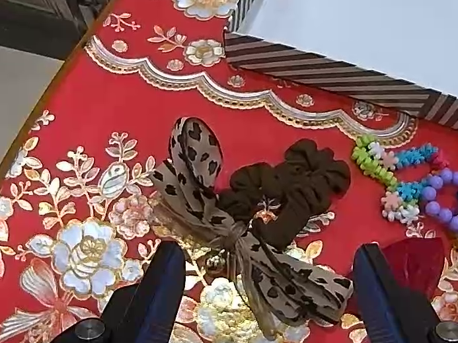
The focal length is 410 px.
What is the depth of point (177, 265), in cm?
11.4
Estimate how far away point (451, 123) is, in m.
0.27
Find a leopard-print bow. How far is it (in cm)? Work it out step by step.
Position in the image: (281, 286)
Edges: (169, 157), (316, 318)
Span in the image = √((316 − 169)² + (318 − 157)²) = 218 px
Actual span ≈ 11.8 cm
Depth = focal length × actual span / span in the image = 410 × 11.8 / 218 = 22.2 cm
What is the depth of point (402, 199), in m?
0.24
